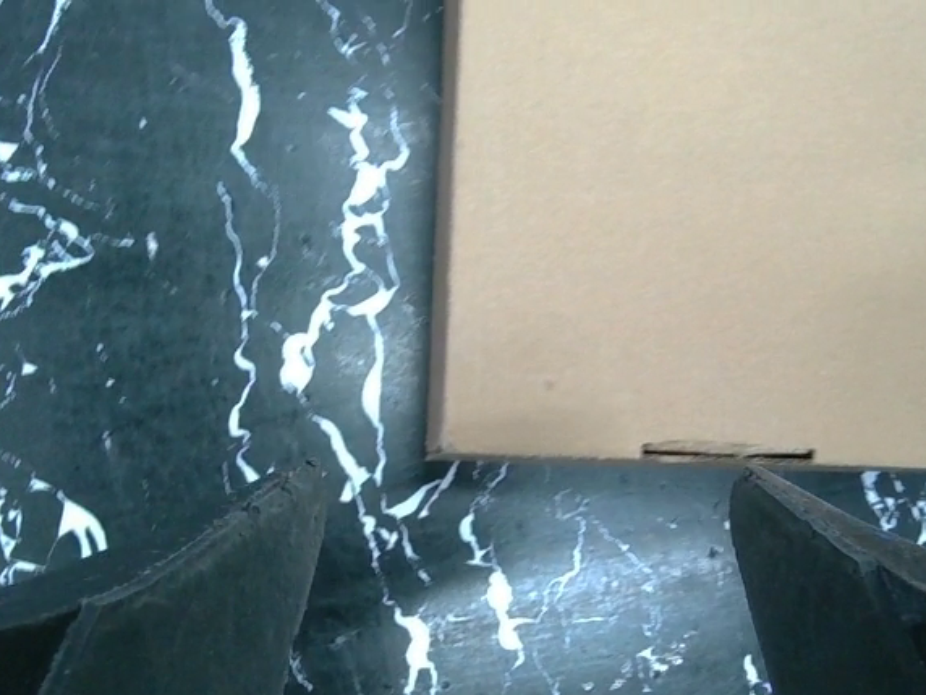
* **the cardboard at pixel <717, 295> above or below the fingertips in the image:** above
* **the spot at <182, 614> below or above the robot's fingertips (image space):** below
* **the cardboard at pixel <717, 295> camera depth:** 222 mm
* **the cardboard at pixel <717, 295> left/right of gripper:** right
